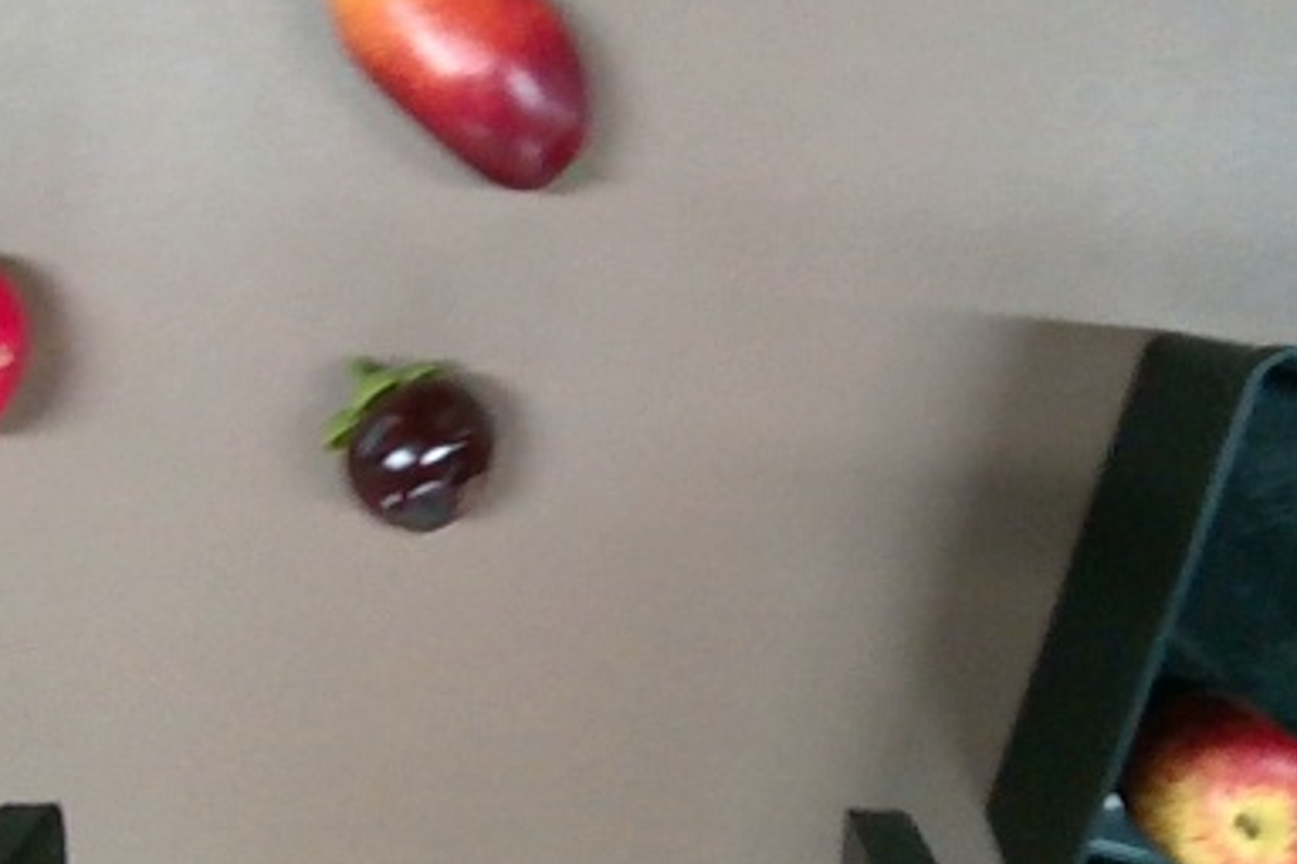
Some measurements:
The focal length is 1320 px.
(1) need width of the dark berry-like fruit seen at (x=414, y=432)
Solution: 60 mm
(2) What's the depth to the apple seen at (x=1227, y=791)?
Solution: 480 mm
